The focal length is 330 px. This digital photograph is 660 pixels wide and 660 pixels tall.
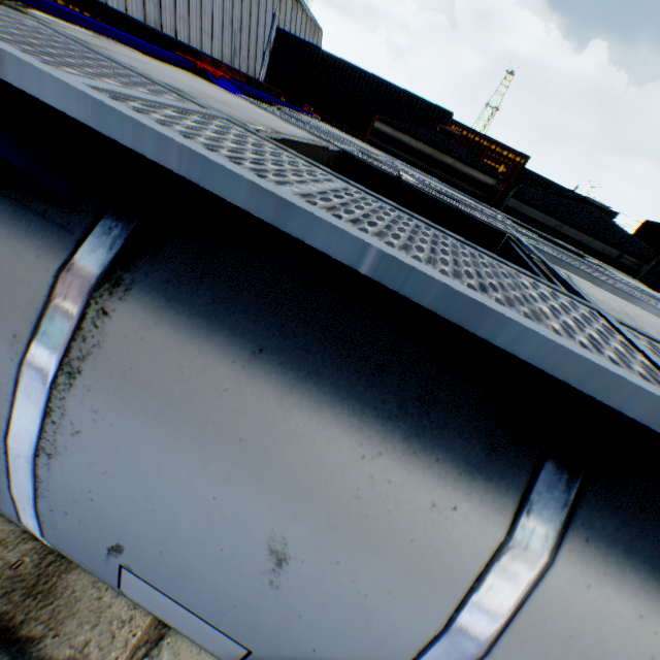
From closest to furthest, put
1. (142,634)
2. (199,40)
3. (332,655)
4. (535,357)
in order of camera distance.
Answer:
1. (535,357)
2. (332,655)
3. (142,634)
4. (199,40)

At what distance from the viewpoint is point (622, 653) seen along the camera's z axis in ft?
2.91

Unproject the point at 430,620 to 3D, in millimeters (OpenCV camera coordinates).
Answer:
(289, 835, 949)

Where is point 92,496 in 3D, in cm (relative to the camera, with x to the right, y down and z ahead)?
(-82, 58, 114)

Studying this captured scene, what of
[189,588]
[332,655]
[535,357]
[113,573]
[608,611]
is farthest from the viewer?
[113,573]

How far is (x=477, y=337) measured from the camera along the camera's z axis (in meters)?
1.05

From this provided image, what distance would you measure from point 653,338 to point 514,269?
0.48 meters

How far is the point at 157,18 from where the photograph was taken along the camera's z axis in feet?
74.3

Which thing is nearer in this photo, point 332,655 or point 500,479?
point 500,479

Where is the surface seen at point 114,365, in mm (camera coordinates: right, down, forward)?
(-664, 110, 1020)

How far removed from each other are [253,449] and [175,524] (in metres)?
0.41

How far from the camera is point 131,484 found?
108 centimetres

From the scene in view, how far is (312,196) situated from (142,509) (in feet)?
3.71

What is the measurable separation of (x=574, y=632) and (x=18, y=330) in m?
1.86

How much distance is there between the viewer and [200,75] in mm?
3082

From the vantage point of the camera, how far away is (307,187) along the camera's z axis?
0.83 metres

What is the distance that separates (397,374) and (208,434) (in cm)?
59

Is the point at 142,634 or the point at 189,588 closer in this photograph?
the point at 189,588

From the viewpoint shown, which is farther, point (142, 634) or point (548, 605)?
point (142, 634)

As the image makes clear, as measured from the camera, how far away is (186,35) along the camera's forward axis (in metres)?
25.2

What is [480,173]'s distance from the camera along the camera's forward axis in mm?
7348

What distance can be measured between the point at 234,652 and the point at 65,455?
1015mm

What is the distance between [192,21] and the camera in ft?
83.1
